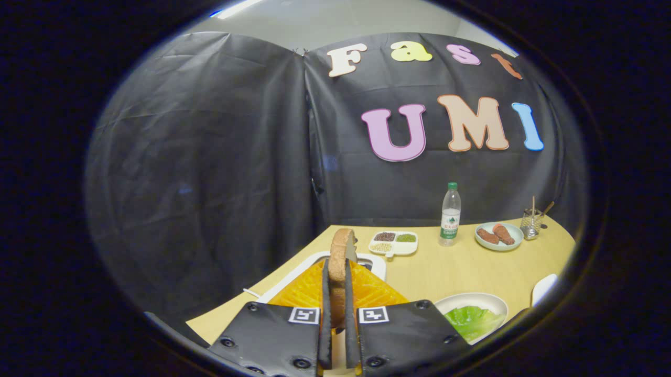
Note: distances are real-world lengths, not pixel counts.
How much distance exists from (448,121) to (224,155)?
98.4 centimetres

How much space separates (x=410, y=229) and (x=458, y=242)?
218 mm

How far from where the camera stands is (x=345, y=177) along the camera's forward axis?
35.63 inches

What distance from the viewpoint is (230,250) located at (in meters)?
0.524

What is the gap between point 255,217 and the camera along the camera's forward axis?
0.630 meters

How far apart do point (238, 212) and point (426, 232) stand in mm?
731

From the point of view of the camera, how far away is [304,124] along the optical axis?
827 millimetres

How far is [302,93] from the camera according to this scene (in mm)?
818

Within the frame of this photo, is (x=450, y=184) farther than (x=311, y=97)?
No

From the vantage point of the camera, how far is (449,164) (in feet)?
2.232

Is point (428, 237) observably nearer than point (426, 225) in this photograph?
Yes

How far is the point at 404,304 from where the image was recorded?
2.52 inches

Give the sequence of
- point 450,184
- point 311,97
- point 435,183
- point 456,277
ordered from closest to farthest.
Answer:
point 456,277 < point 450,184 < point 435,183 < point 311,97

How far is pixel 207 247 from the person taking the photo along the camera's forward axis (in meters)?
0.447

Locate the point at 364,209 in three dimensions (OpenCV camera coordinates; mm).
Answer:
(129, 88, 899)

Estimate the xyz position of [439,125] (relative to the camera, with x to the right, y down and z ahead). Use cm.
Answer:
(46.9, -38.0, 65.4)

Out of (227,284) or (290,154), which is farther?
(290,154)

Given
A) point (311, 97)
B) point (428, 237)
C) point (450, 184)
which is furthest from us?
point (311, 97)

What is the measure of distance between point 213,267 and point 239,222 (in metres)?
0.237

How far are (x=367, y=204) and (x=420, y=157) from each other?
0.385 meters

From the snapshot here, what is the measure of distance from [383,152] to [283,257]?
0.756 meters

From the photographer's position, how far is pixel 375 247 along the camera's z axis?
1.702ft

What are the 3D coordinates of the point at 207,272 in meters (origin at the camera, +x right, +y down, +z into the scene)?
(-0.485, 0.324, 0.420)
